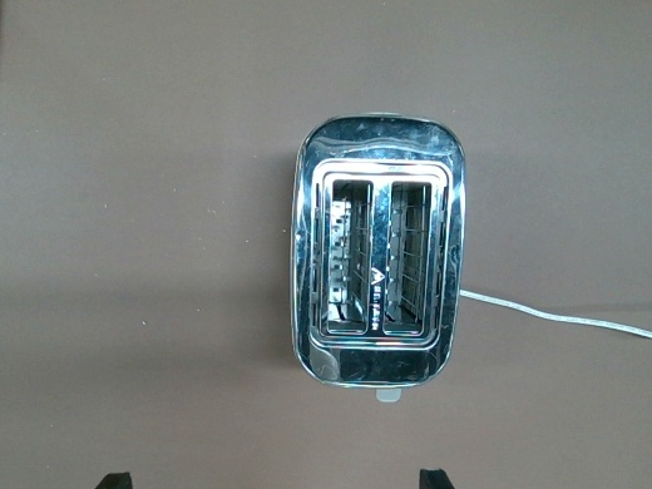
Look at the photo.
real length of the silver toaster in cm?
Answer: 24.5
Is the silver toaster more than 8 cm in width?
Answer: yep
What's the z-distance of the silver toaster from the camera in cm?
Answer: 44.3
